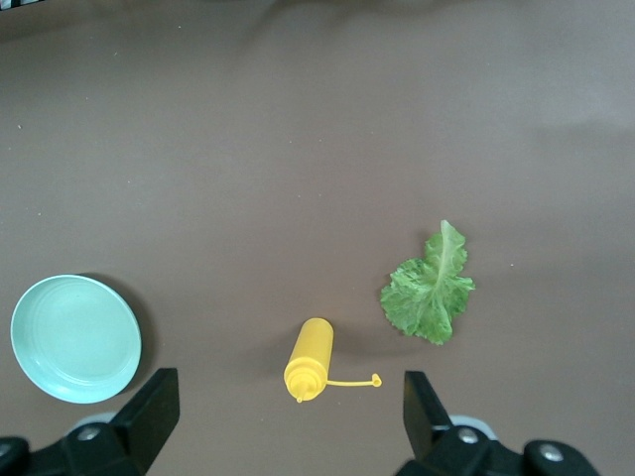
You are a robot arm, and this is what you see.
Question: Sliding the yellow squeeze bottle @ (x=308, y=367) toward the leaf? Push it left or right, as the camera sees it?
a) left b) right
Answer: b

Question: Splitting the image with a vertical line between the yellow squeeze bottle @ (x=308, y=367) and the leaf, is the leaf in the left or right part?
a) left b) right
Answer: b

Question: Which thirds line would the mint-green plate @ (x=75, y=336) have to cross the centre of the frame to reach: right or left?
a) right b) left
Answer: a

